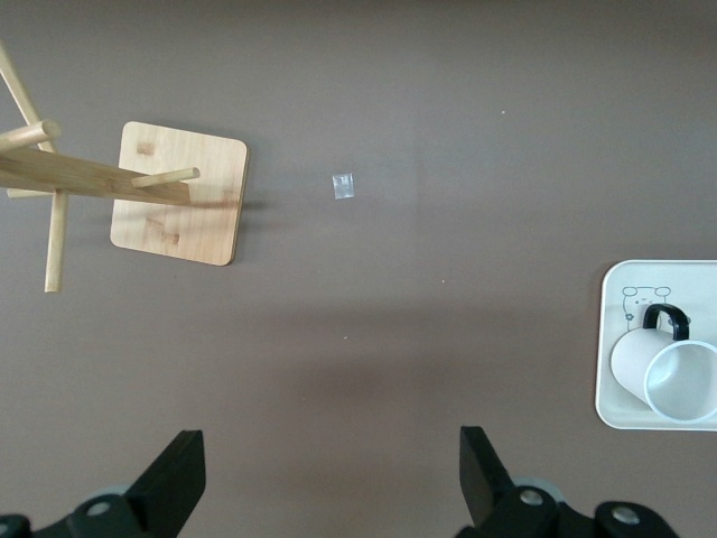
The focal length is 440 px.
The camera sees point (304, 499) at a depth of 0.592 m.
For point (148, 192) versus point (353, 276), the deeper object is point (353, 276).
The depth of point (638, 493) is 0.571 m.
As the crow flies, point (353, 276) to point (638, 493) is 0.475 m.
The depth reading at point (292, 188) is 0.552 m.
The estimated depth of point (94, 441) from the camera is 0.597 m.
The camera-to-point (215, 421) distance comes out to 0.586 m.
